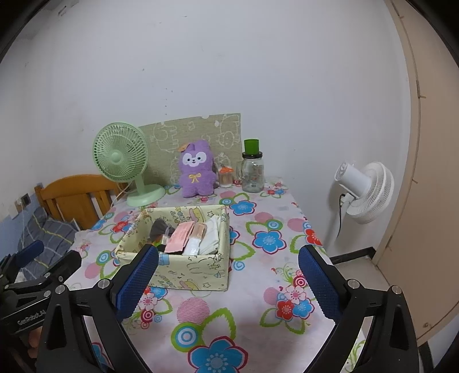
Input: A rangefinder aimed at the pink packet at (177, 241) accidentally measured the green lid instead. Is the resulting reading for the pink packet at (177, 241) too low or too high?
Output: too high
Input: If the image were flipped vertically, which would be further left, the green lid or the pink packet at (177, 241)?
Output: the pink packet
Input: Sorting objects by depth in ascending order, with depth measured from the camera, which comes first, the pink packet at (177, 241) or the green lid?
Output: the pink packet
Input: To find the mint-green desk fan at (120, 147) in a copy of this photo rotated 180 degrees, should you look on the left or right?
Output: right
Input: Suppose the mint-green desk fan at (120, 147) slid a tiny bit right within the picture. Would its on-screen distance from the green lid grow?
Output: no
